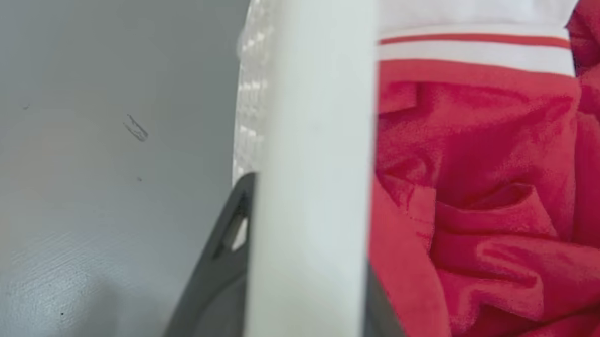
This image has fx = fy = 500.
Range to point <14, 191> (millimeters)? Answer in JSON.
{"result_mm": 329}
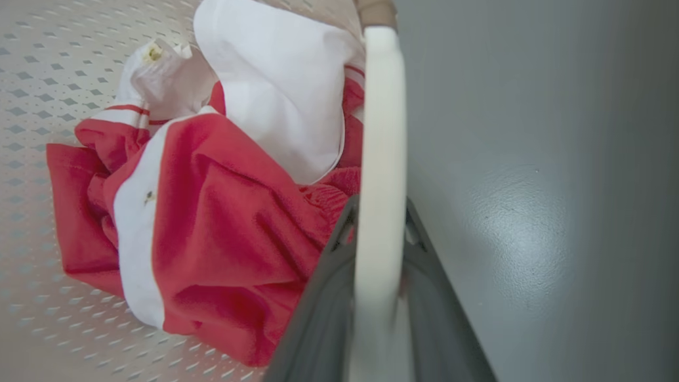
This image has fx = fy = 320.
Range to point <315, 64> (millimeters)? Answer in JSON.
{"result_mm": 158}
